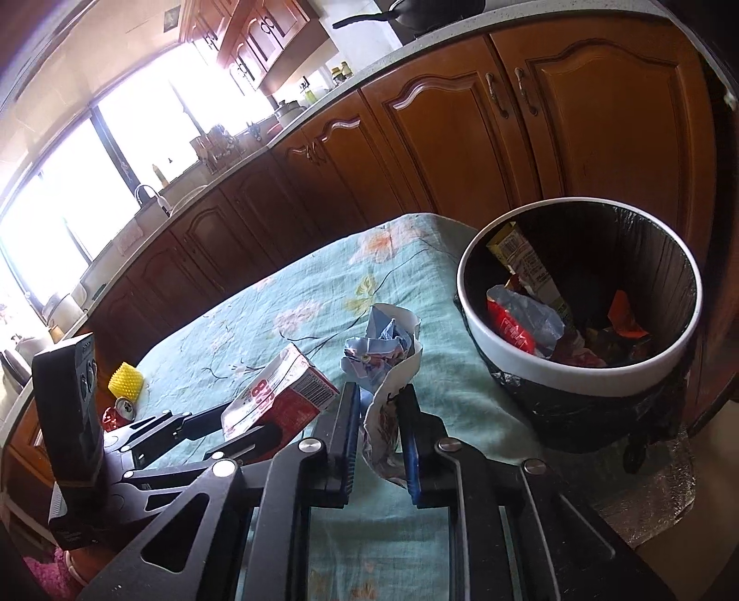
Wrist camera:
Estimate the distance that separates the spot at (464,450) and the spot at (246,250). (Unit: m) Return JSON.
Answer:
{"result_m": 1.574}
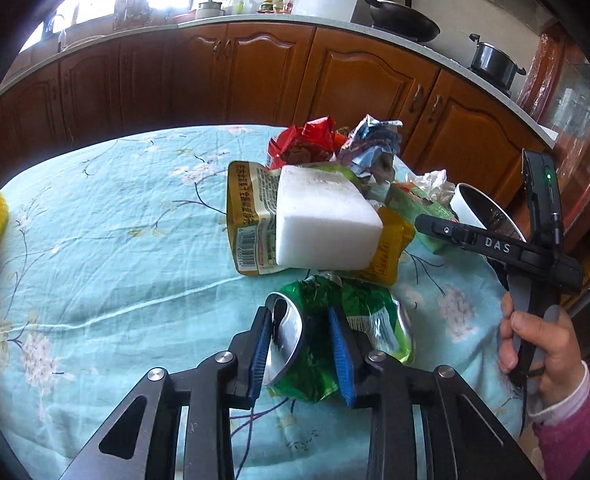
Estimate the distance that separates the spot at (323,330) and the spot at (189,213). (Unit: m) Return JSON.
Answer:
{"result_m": 0.164}
